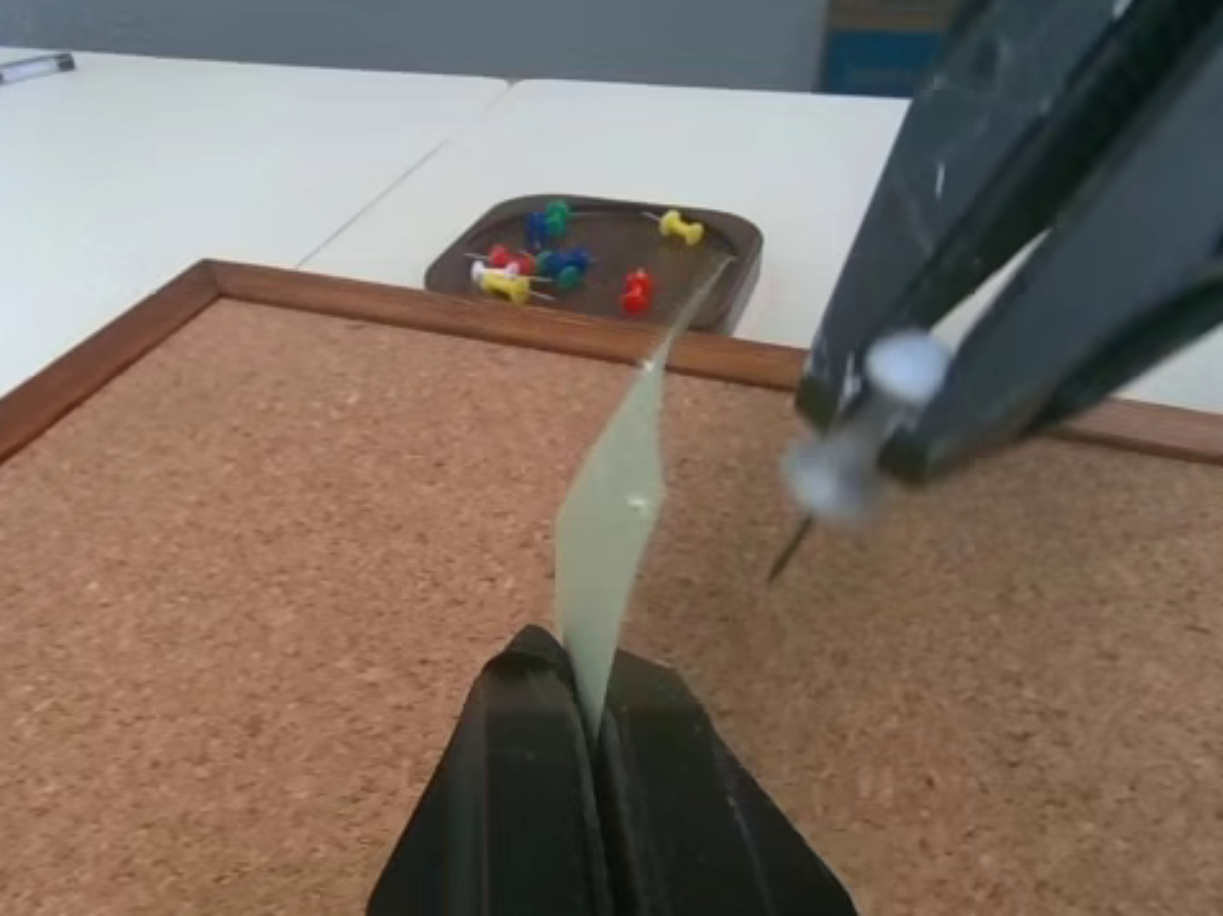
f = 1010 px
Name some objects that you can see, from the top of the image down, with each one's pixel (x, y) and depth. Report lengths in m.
- brown tray: [617, 239], 0.317 m
- yellow push pin: [507, 282], 0.286 m
- red push pin: [638, 290], 0.277 m

